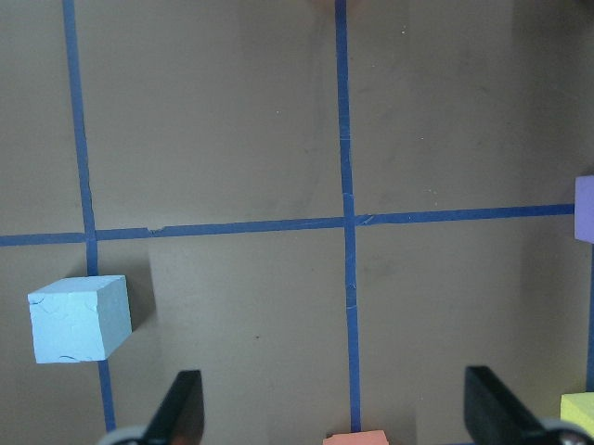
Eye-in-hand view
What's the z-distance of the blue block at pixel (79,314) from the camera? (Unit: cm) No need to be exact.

35 centimeters

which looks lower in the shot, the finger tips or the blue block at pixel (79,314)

the finger tips

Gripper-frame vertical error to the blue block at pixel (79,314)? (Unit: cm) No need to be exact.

down: 4 centimeters

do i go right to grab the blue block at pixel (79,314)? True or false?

false

